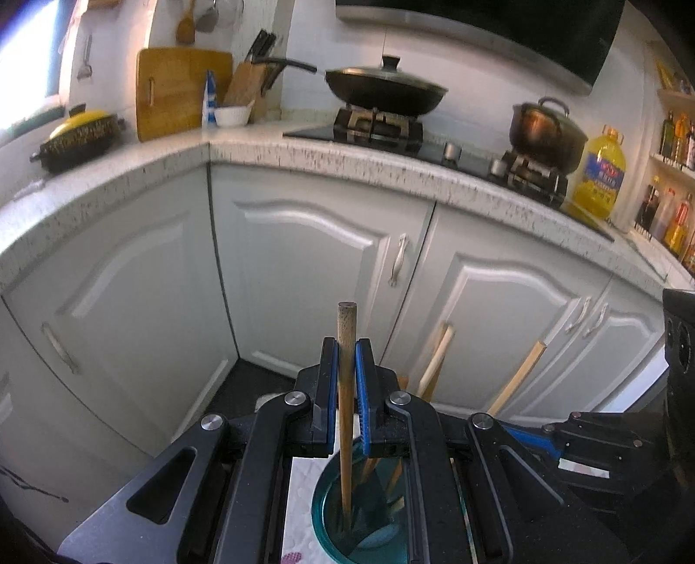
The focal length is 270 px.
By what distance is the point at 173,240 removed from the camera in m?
0.443

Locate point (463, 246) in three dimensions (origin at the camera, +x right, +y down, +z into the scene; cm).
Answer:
(20.7, -6.4, 44.2)

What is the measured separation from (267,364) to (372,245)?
0.577 m

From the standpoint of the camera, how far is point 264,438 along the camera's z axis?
2.37 inches

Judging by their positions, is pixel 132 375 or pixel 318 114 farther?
pixel 318 114

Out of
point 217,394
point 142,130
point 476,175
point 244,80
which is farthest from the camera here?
point 217,394

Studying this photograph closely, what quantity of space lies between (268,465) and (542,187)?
0.782 m

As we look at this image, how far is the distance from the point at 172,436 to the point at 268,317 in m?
0.449

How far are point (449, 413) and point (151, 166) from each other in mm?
986

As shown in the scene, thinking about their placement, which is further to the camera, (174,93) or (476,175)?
(174,93)

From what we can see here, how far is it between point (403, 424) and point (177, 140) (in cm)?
66.7

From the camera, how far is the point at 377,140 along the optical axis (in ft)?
1.764

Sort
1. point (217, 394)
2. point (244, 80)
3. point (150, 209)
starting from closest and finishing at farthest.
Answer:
point (150, 209) < point (244, 80) < point (217, 394)

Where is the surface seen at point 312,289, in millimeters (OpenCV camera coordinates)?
(-79, 17, 592)

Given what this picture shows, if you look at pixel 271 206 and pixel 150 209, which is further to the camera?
pixel 271 206

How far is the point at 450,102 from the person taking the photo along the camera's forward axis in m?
0.725

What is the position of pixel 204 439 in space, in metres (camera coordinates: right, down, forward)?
(-0.039, 0.043, 0.056)

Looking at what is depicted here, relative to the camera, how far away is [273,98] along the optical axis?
784 millimetres

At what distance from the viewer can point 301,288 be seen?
0.599m

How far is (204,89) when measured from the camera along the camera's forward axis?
584 mm

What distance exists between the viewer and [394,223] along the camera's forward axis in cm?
45.2

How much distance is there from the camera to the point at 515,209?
355mm

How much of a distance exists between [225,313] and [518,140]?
942 mm
